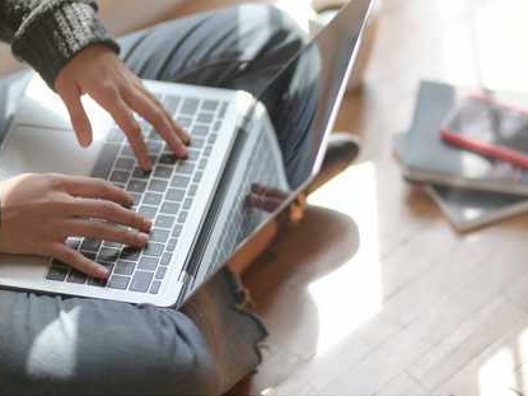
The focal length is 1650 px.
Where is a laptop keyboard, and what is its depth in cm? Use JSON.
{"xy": [150, 196], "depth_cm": 140.4}
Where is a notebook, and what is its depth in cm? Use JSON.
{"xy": [501, 172], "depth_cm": 161.4}
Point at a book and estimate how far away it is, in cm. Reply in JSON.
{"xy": [500, 204], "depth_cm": 161.9}
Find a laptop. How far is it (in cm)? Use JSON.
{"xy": [182, 190], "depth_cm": 140.7}
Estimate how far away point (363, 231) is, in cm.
163.0
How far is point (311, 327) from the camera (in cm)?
154.9
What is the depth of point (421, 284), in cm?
156.8
